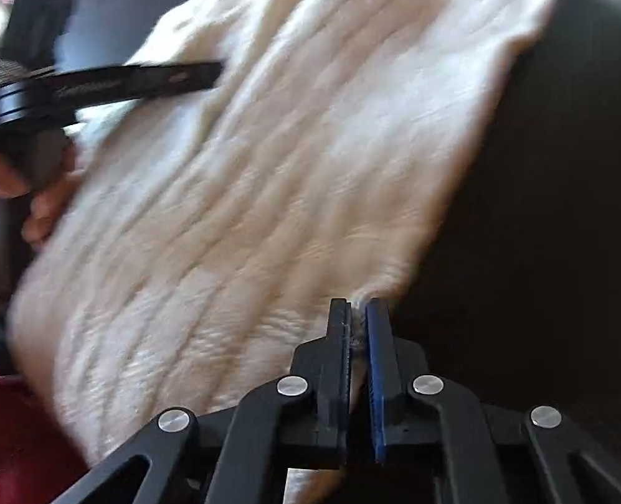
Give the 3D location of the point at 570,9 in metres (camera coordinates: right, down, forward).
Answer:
(0.225, -0.210, 0.228)

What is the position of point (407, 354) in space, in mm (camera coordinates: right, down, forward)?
(26, 29, 102)

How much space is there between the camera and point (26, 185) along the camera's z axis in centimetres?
19.5

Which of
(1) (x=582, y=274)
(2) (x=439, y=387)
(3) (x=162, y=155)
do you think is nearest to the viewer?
(2) (x=439, y=387)

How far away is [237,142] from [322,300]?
10.2 cm

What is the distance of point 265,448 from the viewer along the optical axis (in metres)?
0.066

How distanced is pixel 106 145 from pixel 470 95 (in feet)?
0.769

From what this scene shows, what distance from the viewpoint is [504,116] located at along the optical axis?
0.663 ft

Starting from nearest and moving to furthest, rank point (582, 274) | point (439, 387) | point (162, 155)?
point (439, 387)
point (582, 274)
point (162, 155)

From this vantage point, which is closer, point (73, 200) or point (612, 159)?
point (612, 159)

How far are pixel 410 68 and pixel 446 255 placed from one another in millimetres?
115

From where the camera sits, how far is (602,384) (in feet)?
0.451

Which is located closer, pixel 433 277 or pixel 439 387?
pixel 439 387

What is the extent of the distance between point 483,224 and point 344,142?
0.274 feet

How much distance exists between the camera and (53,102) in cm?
17.4

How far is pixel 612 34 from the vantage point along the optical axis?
21.0 cm

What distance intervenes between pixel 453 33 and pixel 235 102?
149 mm

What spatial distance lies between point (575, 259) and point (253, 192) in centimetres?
17.0

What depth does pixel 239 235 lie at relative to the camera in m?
0.184

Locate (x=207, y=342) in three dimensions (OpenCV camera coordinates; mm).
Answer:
(-45, 40, 162)

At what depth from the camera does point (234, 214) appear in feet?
0.619

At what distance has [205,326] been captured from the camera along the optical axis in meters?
0.165

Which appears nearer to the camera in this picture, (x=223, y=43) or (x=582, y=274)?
(x=582, y=274)
